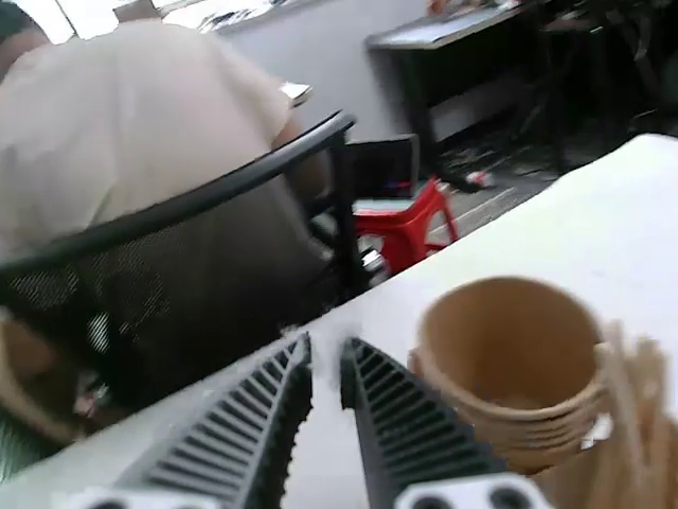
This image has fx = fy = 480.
> Please report the distance between the lens and the cups at (509, 371).
24.7 cm
> Which is the more distant of pixel (481, 462) and pixel (555, 290)?
pixel (555, 290)
> i need the depth for pixel (173, 306)
61.8 cm
> Pixel (112, 68) or pixel (364, 91): which one is farther away from the camera?
pixel (364, 91)
> From the camera, how far is pixel (523, 107)?
235.4 cm
> Can you tell how far pixel (556, 316) is from the camera?
21.0 cm
> Distance, the cups at (509, 371) to pixel (364, 91)?
215.7 cm
